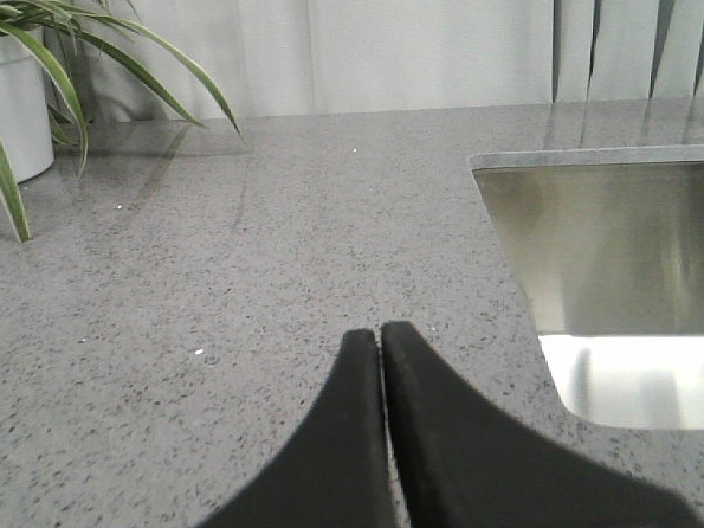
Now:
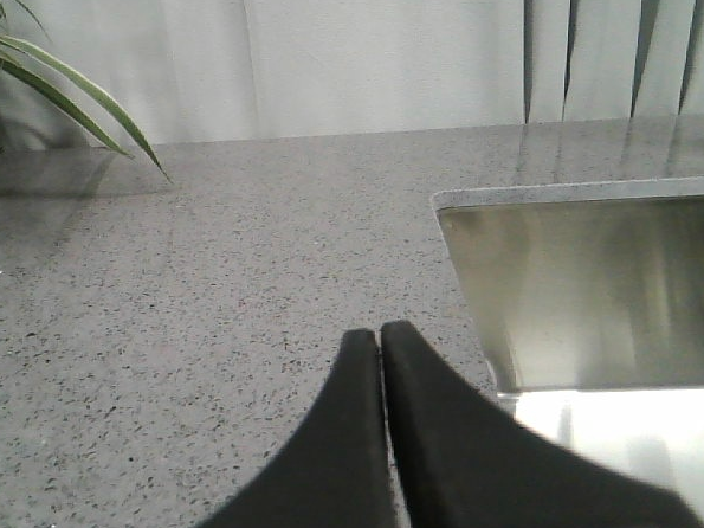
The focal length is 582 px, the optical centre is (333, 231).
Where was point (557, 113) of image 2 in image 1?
[582, 94]
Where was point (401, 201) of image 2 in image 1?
[441, 162]
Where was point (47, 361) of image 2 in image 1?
[172, 263]
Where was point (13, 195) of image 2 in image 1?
[113, 155]
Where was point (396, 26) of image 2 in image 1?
[439, 14]
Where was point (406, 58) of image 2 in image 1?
[447, 43]
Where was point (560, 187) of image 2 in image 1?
[579, 152]
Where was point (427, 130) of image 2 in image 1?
[464, 108]
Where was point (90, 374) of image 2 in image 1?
[206, 271]
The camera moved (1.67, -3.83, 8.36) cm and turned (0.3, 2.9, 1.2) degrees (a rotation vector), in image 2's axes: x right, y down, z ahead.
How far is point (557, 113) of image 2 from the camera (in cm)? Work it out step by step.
Same point in image 1: (582, 94)
Lens distortion: small
Corrected for the turn = (582, 94) rotated by (-0.3, -2.9, -1.2) degrees = (545, 95)
Parallax in y = 95 - 113 = -18 px
Pixels from centre = 95 - 231 = -136 px
Depth = (focal length · move down - pixels from centre · move ahead) / parallax = (582 · (-3.83) - (-136) · 8.36) / (-18) = (-2229.06 - (-1136.96)) / (-18) = -1092.1 / (-18) = 60.7 cm
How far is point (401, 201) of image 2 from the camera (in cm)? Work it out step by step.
Same point in image 1: (441, 162)
Lens distortion: small
Corrected for the turn = (441, 162) rotated by (-0.3, -2.9, -1.2) degrees = (409, 164)
Parallax in y = 164 - 201 = -37 px
Pixels from centre = 164 - 231 = -67 px
Depth = (focal length · move down - pixels from centre · move ahead) / parallax = (582 · (-3.83) - (-67) · 8.36) / (-37) = (-2229.06 - (-560.12)) / (-37) = -1668.94 / (-37) = 45.1 cm
